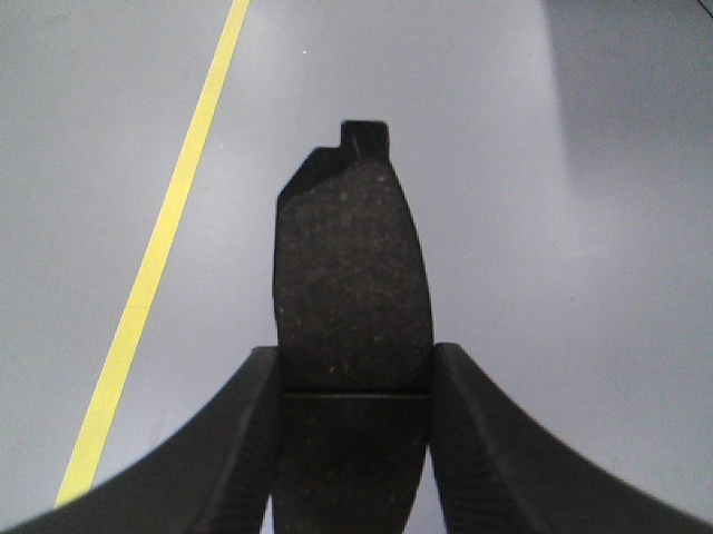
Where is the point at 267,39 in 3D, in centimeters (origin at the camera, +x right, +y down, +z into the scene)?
(-27.9, -66.7, 177.6)

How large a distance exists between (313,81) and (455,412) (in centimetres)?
164.9

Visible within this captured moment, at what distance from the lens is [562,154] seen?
147.5 centimetres

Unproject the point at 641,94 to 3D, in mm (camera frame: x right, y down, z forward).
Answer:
(825, -444, 1607)

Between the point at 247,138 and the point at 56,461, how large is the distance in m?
0.893

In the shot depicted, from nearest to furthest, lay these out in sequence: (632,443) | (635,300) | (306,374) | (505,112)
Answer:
(306,374)
(632,443)
(635,300)
(505,112)

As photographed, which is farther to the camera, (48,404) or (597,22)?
(597,22)

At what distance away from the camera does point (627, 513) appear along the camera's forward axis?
0.206 feet

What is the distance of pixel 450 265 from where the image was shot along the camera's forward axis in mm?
1278

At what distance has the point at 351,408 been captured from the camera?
0.120m

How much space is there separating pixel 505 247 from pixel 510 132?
0.391 m

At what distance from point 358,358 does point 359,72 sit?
65.09 inches

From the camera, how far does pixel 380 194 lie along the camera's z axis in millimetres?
124

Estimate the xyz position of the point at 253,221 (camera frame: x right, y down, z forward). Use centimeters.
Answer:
(-25.1, -6.3, 135.8)

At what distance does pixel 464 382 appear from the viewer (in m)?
0.103

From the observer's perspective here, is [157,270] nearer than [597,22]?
Yes

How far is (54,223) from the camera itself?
1.366 meters

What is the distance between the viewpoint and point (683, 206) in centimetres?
136.9

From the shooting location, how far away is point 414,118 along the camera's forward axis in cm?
156.1

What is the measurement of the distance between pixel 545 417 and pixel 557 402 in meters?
0.046

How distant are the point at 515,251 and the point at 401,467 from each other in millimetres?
1231

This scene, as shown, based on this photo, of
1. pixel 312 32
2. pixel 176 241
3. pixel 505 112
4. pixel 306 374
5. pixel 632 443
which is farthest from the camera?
pixel 312 32

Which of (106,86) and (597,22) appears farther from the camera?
(597,22)
